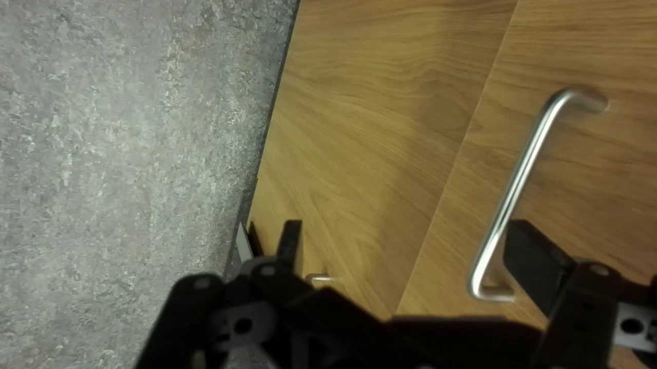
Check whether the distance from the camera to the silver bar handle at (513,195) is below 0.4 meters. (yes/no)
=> yes
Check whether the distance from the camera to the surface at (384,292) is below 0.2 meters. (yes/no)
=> no
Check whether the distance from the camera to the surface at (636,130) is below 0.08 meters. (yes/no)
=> no
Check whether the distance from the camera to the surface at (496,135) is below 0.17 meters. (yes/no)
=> no
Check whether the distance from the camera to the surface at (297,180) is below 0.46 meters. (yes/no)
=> no
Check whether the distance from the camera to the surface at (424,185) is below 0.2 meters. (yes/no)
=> no
